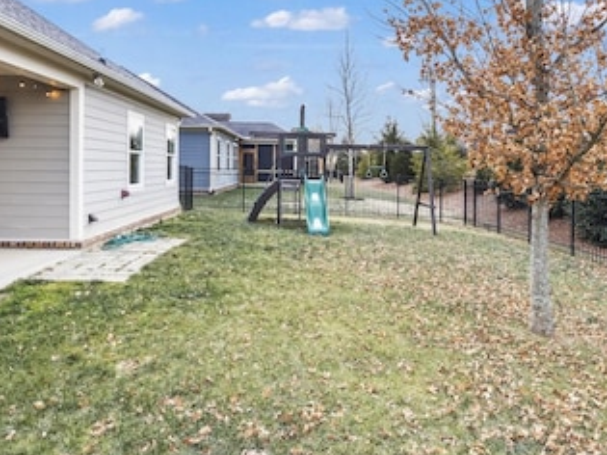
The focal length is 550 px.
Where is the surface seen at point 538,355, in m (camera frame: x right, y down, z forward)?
(1.85, 0.99, 4.52)

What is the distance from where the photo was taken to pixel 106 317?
16.0 feet

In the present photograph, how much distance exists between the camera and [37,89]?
306 inches

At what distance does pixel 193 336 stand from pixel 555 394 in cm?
265

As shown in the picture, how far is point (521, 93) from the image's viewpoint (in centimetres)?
443

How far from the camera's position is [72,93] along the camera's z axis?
7.83 metres

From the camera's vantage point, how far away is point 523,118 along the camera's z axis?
4517 millimetres

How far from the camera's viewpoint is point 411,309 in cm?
570

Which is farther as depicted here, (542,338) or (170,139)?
(170,139)

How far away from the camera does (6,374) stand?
12.0 feet

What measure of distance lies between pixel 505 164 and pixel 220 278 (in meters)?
3.42

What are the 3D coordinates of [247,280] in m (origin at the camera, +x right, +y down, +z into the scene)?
(-0.66, 0.59, 6.51)

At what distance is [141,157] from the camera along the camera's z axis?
36.2 ft

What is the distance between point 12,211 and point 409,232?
7.57 meters

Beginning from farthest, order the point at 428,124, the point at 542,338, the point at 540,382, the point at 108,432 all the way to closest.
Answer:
the point at 428,124 → the point at 542,338 → the point at 540,382 → the point at 108,432

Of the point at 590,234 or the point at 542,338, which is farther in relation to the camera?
the point at 590,234

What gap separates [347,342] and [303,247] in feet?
15.4

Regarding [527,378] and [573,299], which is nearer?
[527,378]

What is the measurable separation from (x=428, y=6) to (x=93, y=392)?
398 cm

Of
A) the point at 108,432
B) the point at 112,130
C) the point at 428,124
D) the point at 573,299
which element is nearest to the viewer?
the point at 108,432

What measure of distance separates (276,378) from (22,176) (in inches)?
233

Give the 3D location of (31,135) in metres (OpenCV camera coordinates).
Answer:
(-3.94, -1.35, 7.83)

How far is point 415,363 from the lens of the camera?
13.9 feet
